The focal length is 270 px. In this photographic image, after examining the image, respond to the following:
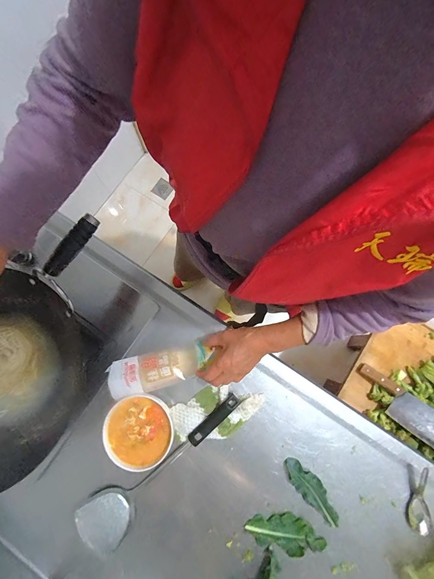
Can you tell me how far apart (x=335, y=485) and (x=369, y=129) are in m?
0.598

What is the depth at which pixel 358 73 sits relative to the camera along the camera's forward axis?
0.496ft

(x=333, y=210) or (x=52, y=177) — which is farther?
(x=52, y=177)

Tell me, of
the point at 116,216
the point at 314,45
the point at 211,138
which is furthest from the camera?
the point at 116,216

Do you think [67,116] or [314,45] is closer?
[314,45]

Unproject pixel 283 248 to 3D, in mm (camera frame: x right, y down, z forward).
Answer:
(57, -35, 230)

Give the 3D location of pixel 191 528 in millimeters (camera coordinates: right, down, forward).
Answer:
(-47, 444, 500)

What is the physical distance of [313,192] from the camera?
0.218 metres

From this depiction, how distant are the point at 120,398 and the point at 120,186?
51.55 inches

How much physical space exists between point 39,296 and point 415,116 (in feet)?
1.856

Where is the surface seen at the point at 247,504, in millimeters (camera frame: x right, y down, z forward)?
(58, 407, 508)

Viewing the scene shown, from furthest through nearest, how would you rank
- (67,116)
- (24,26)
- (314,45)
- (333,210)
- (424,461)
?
(24,26)
(424,461)
(67,116)
(333,210)
(314,45)

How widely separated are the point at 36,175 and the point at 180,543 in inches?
25.46

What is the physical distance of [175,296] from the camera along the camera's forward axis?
1.984ft

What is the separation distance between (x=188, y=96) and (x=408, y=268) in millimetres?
233

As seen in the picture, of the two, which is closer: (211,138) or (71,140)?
(211,138)

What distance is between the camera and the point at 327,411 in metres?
0.547

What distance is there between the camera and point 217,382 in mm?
489

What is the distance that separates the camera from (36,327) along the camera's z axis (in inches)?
19.57

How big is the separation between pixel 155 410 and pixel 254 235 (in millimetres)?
383

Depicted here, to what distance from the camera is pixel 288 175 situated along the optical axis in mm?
216

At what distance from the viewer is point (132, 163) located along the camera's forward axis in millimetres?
1487

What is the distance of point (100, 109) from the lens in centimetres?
33.0
